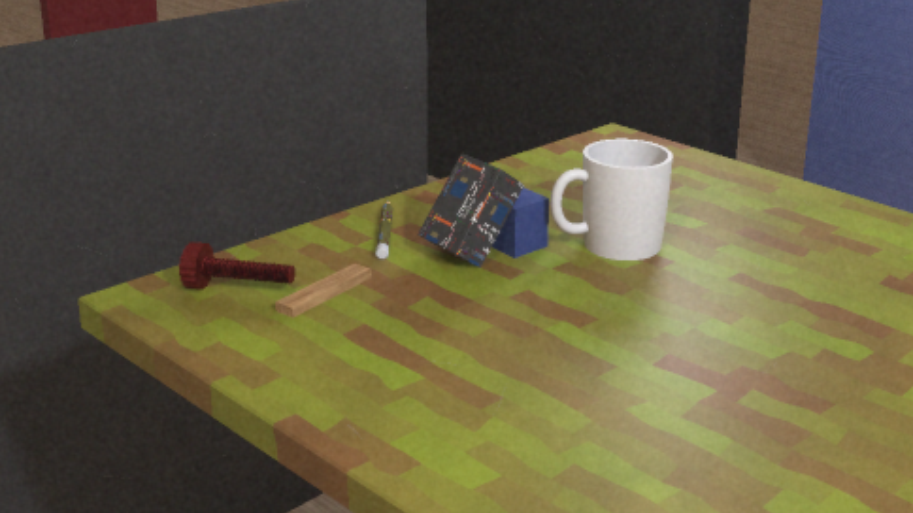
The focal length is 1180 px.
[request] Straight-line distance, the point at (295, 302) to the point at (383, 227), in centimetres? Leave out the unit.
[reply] 16.1
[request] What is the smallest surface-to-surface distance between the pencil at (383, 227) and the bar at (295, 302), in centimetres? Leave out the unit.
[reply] 3.1
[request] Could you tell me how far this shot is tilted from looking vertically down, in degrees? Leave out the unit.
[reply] 65
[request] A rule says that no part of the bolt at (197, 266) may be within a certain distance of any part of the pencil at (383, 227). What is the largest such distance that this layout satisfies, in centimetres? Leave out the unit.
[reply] 8.9
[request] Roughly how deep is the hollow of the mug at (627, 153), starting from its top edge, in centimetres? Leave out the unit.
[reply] 8.6
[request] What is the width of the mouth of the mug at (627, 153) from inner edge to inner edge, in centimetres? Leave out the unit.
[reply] 7.3
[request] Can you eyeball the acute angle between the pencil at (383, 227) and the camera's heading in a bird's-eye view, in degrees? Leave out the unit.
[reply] 1
